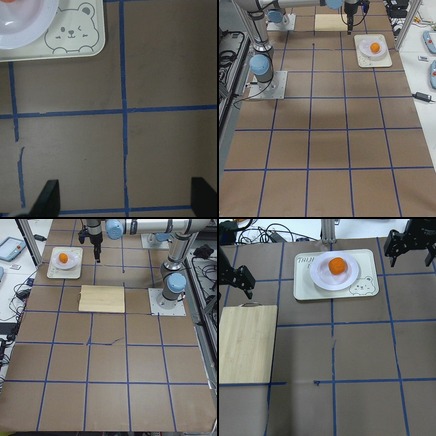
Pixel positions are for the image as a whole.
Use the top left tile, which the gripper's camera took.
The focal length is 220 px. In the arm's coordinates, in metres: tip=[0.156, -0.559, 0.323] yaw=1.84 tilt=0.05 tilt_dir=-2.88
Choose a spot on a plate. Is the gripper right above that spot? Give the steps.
Plate: at (13, 21)
Going straight down, the gripper lands at: (113, 122)
Error right in the picture ≈ -0.206 m
Error up in the picture ≈ 0.223 m
Picture right, in the arm's axes = (cos(yaw), sin(yaw)) = (cos(1.84), sin(1.84)) = (-0.266, 0.964)
Picture up, in the arm's axes = (-sin(yaw), cos(yaw)) = (-0.964, -0.266)
Move = error right · picture right + error up · picture up = -0.206 · (-0.266, 0.964) + 0.223 · (-0.964, -0.266) = (-0.160, -0.258) m
New position = tip + move = (0.156, -0.559) + (-0.160, -0.258) = (-0.004, -0.817) m
Length of the move = √((-0.160)² + (-0.258)²) = 0.304 m
Lined up (within 0.02 m)? 0.304 ≥ 0.02, so no
